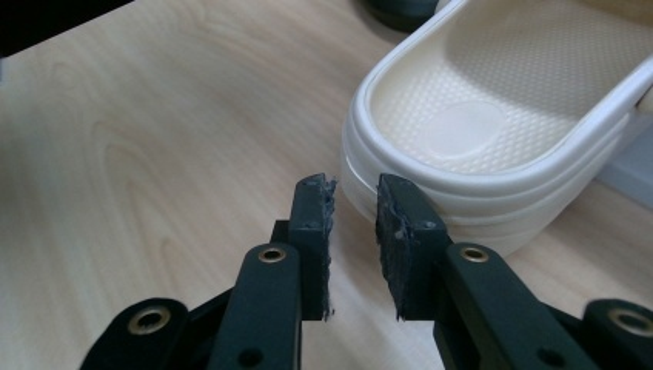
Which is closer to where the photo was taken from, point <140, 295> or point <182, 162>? point <140, 295>
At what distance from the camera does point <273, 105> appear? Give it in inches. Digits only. 8.6
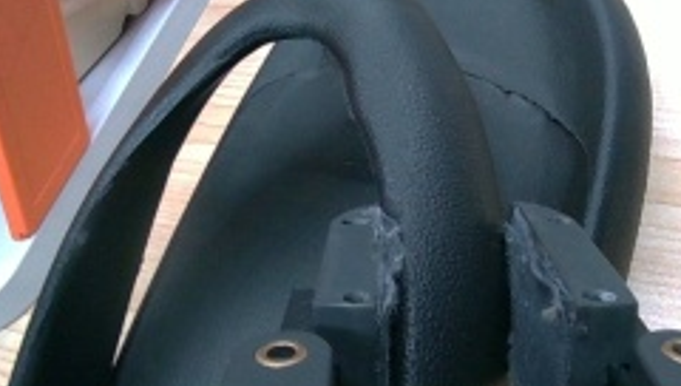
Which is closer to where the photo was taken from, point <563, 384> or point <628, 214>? point <563, 384>
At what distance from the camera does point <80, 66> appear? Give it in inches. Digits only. 9.1
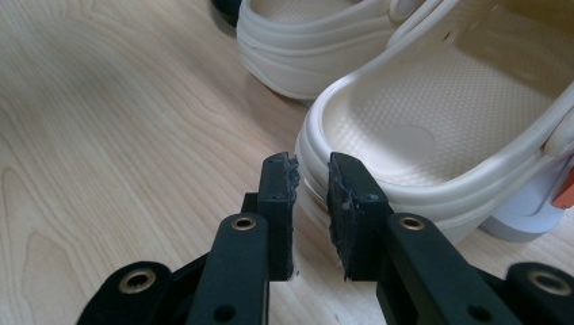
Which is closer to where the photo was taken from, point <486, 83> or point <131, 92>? point <486, 83>
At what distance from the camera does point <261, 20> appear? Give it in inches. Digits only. 6.9
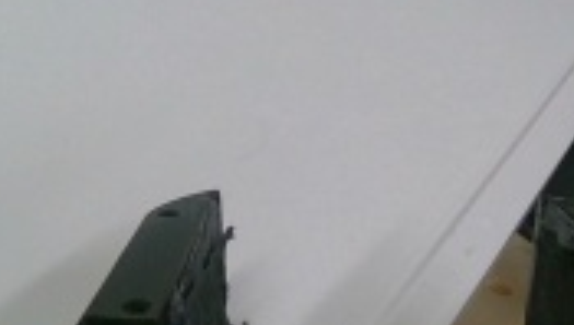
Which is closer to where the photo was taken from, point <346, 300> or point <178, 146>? point <346, 300>
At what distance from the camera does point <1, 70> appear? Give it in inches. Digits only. 5.6
